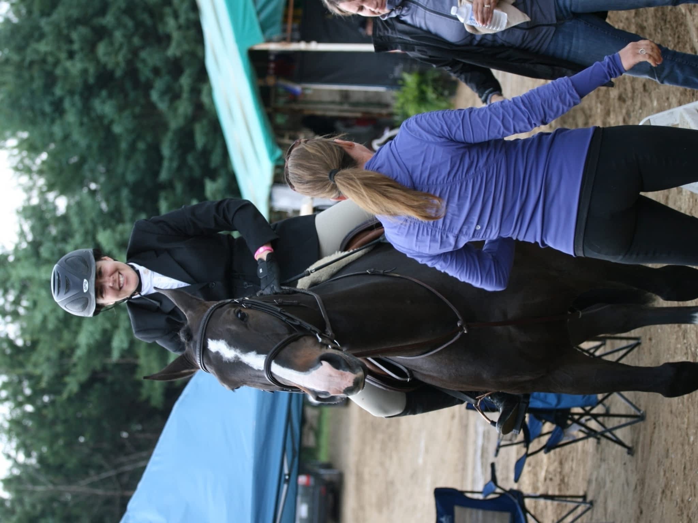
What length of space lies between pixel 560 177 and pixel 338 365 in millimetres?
1216

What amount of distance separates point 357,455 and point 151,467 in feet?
34.5

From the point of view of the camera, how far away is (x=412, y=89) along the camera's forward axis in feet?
38.4

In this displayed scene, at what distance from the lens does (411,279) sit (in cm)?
329

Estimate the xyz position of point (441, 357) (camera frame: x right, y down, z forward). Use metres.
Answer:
(0.47, 0.49, 3.25)

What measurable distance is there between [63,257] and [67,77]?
12.9 meters

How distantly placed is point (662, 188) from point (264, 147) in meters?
8.38

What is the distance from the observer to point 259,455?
5.28 metres

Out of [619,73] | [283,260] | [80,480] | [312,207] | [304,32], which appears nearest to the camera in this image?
[619,73]

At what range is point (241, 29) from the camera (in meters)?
10.0

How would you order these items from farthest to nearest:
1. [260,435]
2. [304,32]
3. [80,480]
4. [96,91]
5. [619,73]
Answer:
[80,480]
[96,91]
[304,32]
[260,435]
[619,73]

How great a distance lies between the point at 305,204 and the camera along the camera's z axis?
10227 mm

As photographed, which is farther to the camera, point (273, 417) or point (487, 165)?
point (273, 417)

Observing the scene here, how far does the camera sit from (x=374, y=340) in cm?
289

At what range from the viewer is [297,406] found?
6.26 m

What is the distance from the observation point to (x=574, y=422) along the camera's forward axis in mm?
5367

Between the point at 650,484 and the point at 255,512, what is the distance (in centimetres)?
294

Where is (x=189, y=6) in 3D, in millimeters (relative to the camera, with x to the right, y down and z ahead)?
(-3691, -5910, 14805)

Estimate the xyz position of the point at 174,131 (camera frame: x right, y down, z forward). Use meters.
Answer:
(-4.27, -3.19, 15.65)

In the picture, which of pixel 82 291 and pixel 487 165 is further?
pixel 82 291

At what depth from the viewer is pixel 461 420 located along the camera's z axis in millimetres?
9438

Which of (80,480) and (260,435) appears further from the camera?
(80,480)

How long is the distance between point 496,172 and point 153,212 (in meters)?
15.4
